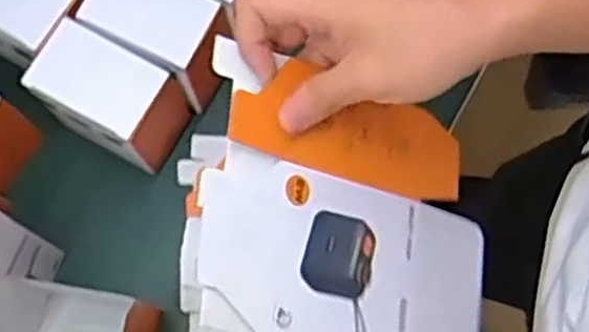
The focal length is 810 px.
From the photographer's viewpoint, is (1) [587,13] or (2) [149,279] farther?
(2) [149,279]

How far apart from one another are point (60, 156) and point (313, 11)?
0.384 meters

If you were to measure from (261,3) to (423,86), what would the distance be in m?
0.095

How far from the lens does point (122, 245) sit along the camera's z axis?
0.745 meters

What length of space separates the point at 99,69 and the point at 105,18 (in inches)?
1.65

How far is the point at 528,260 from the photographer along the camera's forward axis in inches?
33.62

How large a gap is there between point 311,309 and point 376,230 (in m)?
0.066

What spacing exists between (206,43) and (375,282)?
0.863 ft

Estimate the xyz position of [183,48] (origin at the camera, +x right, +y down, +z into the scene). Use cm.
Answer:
(-8.6, -9.0, 63.4)

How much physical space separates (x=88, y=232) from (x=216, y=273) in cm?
35.7

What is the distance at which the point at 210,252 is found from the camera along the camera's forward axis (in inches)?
16.13

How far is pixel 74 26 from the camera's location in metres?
0.636

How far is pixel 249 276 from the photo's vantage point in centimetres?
42.1

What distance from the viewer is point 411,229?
0.493 m

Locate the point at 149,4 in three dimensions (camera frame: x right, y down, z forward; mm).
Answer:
(-114, -126, 646)

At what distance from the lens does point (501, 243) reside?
862 mm

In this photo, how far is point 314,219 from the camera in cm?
45.0

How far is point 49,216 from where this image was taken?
726mm

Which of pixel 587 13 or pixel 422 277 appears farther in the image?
pixel 422 277

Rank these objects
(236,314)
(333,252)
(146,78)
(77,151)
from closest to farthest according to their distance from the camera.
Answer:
(236,314), (333,252), (146,78), (77,151)

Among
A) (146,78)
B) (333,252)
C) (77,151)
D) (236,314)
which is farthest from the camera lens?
(77,151)

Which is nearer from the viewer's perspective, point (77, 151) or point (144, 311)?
point (144, 311)

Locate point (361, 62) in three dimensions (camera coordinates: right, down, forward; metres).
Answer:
(0.035, -0.053, 0.420)
